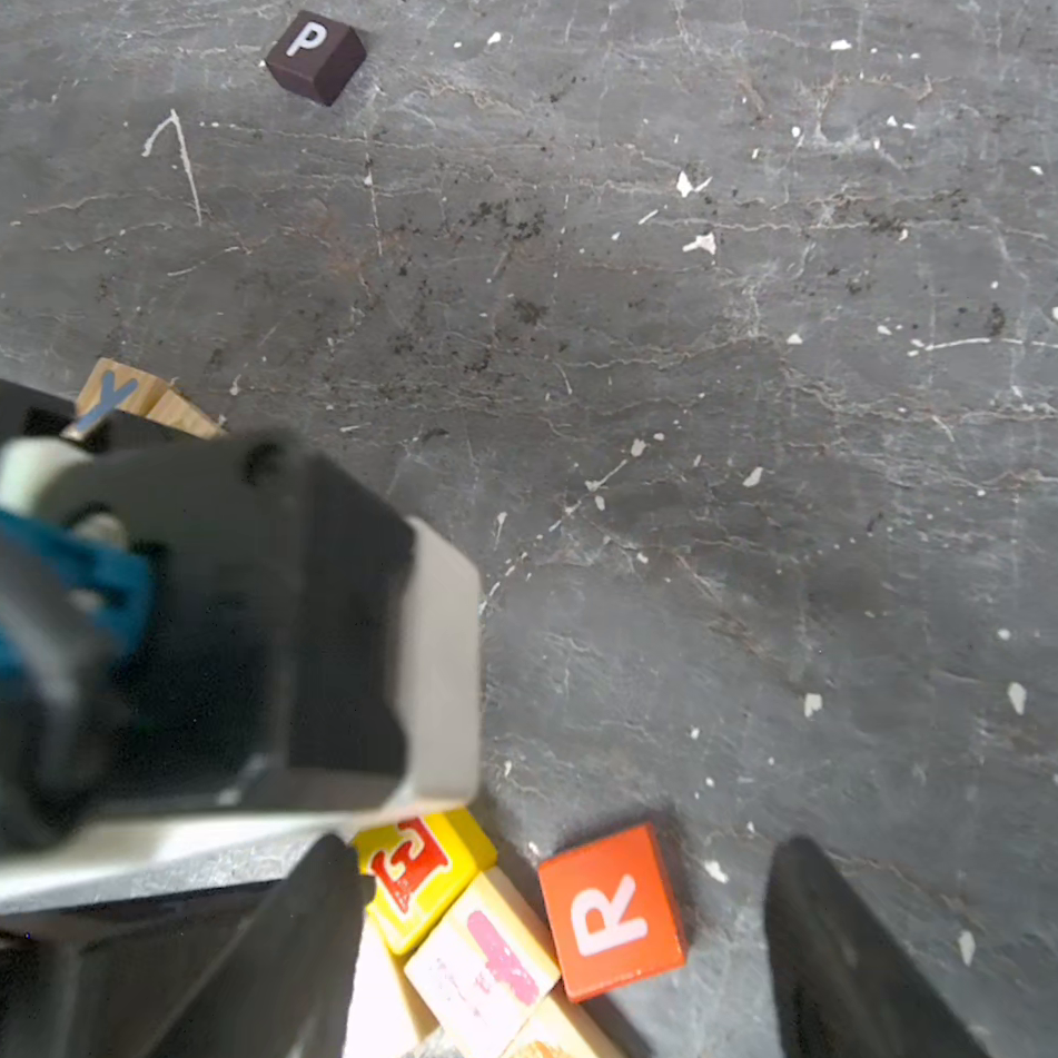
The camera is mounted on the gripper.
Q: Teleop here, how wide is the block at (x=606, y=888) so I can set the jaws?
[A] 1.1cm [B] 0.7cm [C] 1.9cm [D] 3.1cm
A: D
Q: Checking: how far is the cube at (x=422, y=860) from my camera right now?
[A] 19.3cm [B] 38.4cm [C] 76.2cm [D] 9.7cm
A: A
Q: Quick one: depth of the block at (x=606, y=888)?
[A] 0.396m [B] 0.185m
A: B
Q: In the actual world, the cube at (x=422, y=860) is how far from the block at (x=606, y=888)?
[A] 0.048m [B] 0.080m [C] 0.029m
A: A
